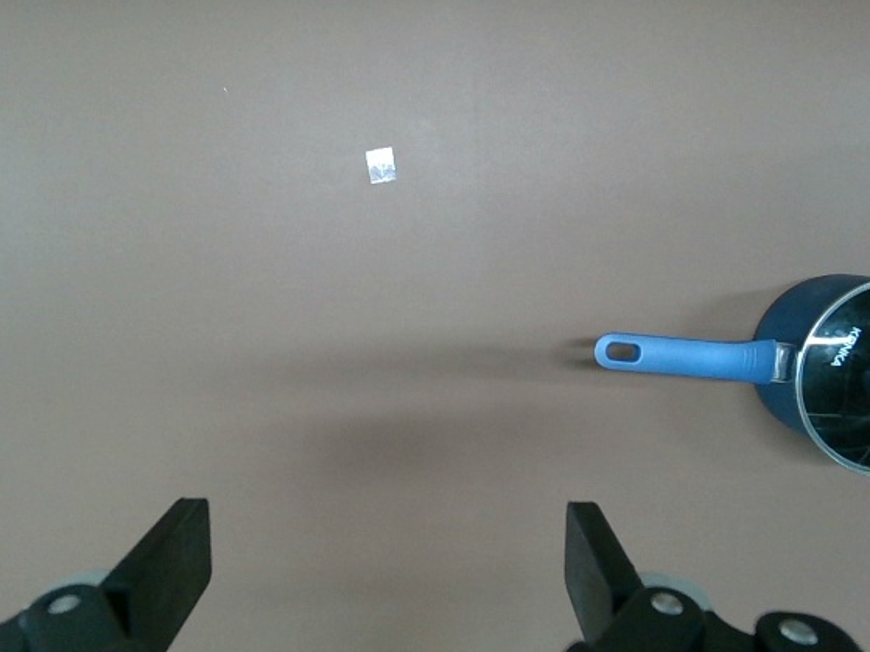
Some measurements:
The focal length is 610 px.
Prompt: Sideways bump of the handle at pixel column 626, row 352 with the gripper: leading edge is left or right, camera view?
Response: right

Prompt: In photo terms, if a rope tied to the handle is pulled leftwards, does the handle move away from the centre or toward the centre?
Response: toward the centre

